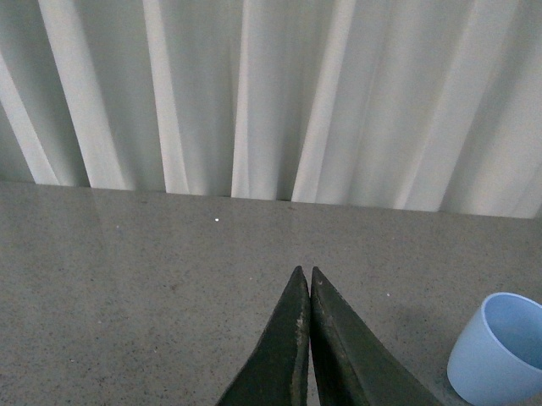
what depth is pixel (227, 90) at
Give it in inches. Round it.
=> 23 in
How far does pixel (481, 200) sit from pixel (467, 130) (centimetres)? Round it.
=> 16 cm
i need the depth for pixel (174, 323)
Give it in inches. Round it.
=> 16 in
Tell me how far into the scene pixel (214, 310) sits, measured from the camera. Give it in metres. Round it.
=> 0.43 m
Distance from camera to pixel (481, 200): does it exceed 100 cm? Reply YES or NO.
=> NO
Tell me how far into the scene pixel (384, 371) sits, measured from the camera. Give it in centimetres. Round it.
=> 6 cm
